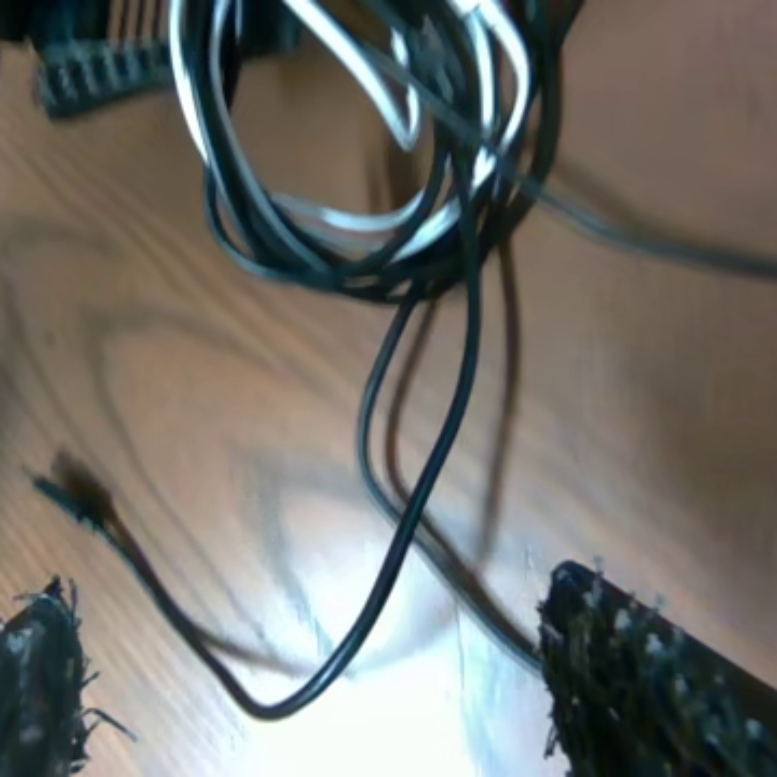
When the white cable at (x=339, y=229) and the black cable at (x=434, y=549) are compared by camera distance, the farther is the white cable.
